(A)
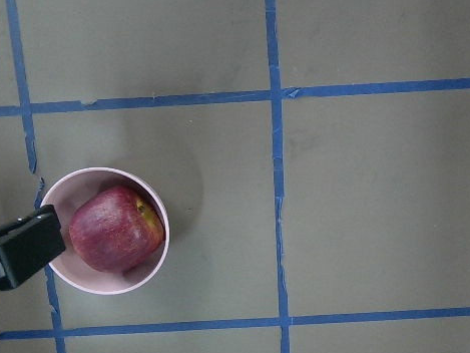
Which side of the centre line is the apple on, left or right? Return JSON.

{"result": "left"}

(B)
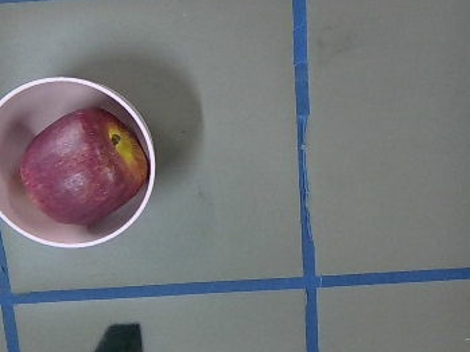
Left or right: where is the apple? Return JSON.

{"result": "left"}

